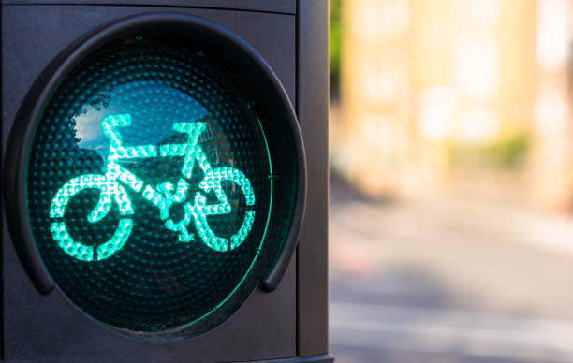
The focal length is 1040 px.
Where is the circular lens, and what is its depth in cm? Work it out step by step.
Pixel: (149, 186)
Edge pixels: (135, 37), (166, 329)
Size in the image = √((166 − 135)² + (329 − 37)²) = 294 px
True size ≈ 11.0 cm
Depth = focal length × true size ÷ size in the image = 1040 × 11.0 ÷ 294 = 38.9 cm
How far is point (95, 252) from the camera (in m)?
0.383
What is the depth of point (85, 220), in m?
0.378
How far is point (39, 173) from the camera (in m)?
0.380
